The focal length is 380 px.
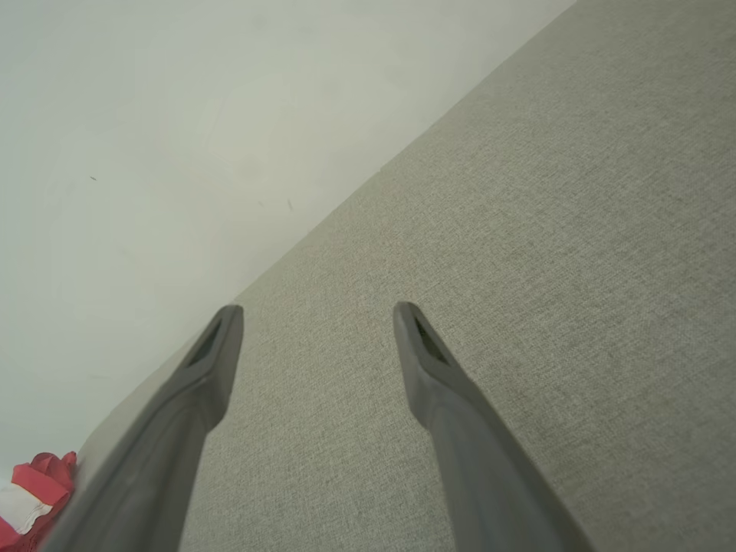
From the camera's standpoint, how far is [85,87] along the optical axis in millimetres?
503

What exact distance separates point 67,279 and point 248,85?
482mm

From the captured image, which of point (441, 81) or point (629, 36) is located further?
point (441, 81)

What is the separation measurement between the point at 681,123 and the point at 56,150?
2.369 ft

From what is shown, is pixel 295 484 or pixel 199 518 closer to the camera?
pixel 295 484

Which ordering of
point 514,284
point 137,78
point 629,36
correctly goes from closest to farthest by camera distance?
1. point 514,284
2. point 629,36
3. point 137,78

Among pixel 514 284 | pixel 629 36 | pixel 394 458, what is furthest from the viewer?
pixel 629 36

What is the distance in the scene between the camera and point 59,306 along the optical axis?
66.4 cm

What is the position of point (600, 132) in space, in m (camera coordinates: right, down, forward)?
(0.137, -0.084, 0.239)

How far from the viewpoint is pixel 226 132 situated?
1.829 ft

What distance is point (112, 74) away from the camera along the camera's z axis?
0.501m

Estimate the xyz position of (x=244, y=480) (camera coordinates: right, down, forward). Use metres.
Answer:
(-0.085, 0.140, 0.241)

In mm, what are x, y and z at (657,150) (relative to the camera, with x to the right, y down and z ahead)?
(146, -63, 206)

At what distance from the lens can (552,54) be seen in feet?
1.144

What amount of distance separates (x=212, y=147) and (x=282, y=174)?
11.1cm

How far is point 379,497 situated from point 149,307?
0.668 metres

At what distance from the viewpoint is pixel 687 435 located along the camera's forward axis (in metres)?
0.131

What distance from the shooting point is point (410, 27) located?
527 mm

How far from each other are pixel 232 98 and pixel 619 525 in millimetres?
599

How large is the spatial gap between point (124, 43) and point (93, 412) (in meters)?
0.797

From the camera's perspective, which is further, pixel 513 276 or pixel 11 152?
pixel 11 152

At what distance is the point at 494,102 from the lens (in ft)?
1.165

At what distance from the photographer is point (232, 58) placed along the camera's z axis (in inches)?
20.23
